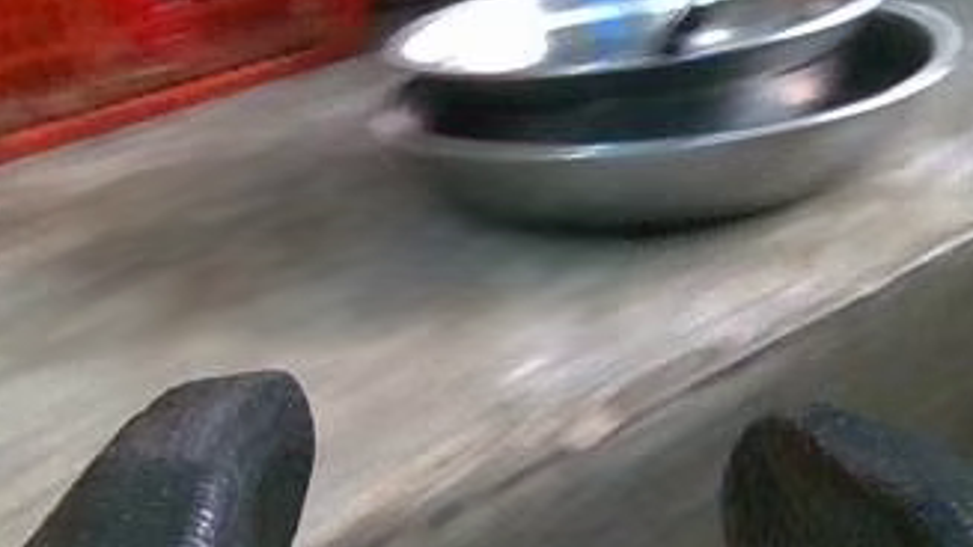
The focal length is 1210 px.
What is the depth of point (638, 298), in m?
0.274
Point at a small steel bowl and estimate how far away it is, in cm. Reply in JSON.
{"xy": [563, 43], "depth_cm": 39.7}
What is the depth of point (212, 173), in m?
0.429
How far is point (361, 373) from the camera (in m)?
0.262
